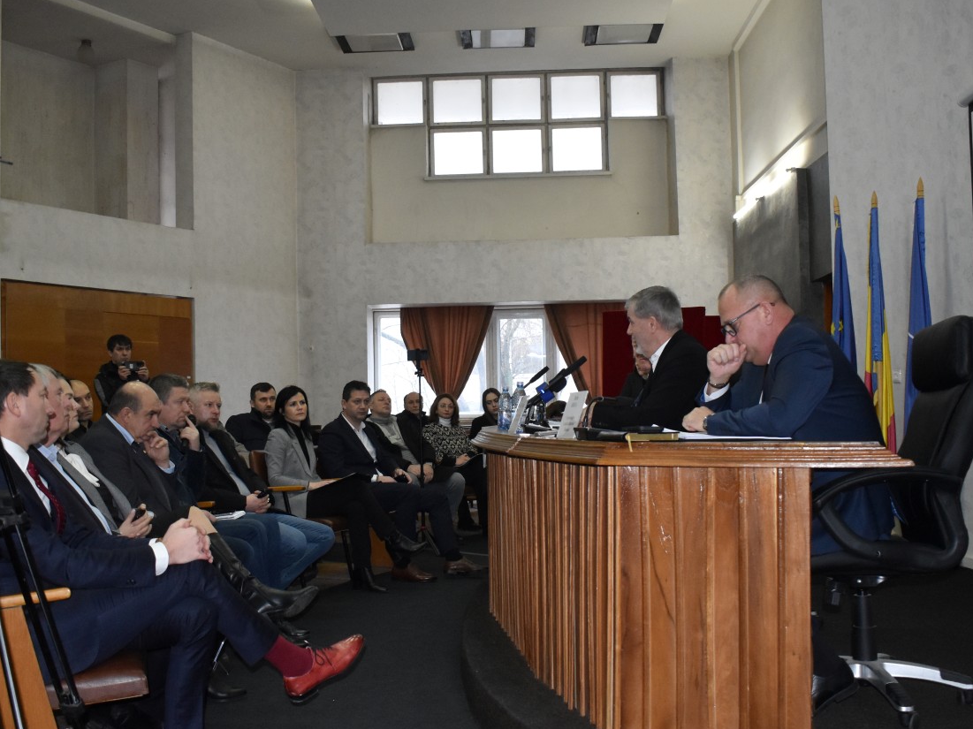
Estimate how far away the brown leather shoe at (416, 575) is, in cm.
645.0
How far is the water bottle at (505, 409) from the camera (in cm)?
495.0
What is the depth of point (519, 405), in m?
4.367
